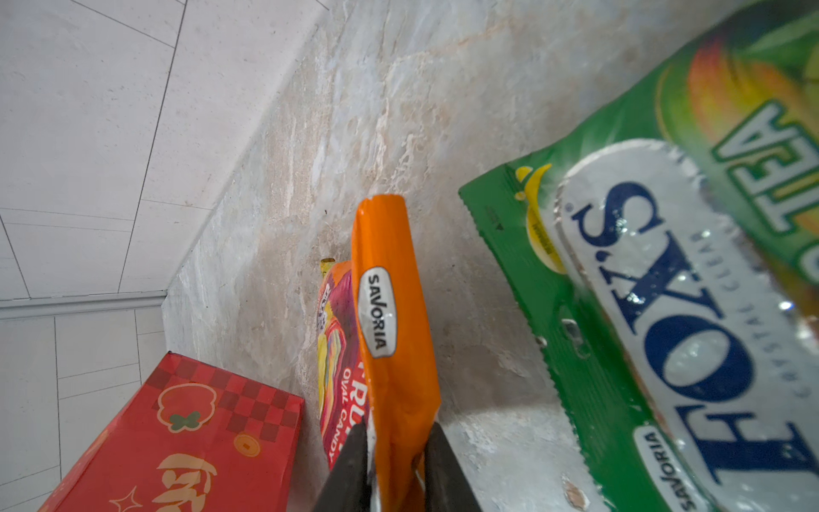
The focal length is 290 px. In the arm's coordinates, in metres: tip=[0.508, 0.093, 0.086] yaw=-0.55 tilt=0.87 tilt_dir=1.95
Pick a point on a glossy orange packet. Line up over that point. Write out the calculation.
Glossy orange packet: pixel (393, 324)
Spot straight below the gripper: (481, 386)
Error right in the image ≈ 0.013 m (measured parallel to the ground, though from here the point appears left of the landing spot)
Error up in the image ≈ 0.038 m
Image right, in the arm's axes = (cos(yaw), sin(yaw)) = (cos(-0.55), sin(-0.55)) = (0.853, -0.523)
Image up, in the arm's axes = (-sin(yaw), cos(yaw)) = (0.523, 0.853)
Move = error right × image right + error up × image up = 0.013 × (0.853, -0.523) + 0.038 × (0.523, 0.853) = (0.031, 0.026) m
Target = tip + move = (0.508, 0.093) + (0.031, 0.026) = (0.539, 0.119) m
Distance to move = √(0.031² + 0.026²) = 0.040 m
Lined up to begin with (within 0.02 m)? 0.040 ≥ 0.02, so no
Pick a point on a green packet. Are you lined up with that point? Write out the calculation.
Green packet: pixel (649, 228)
Spot straight below the gripper: (481, 386)
Error right in the image ≈ 0.064 m
Error up in the image ≈ 0.062 m
Image right, in the arm's axes = (cos(yaw), sin(yaw)) = (cos(-0.55), sin(-0.55)) = (0.853, -0.523)
Image up, in the arm's axes = (-sin(yaw), cos(yaw)) = (0.523, 0.853)
Move = error right × image right + error up × image up = 0.064 × (0.853, -0.523) + 0.062 × (0.523, 0.853) = (0.087, 0.019) m
Target = tip + move = (0.508, 0.093) + (0.087, 0.019) = (0.595, 0.112) m
Distance to move = √(0.087² + 0.019²) = 0.089 m
Lined up (within 0.02 m)? 0.089 ≥ 0.02, so no
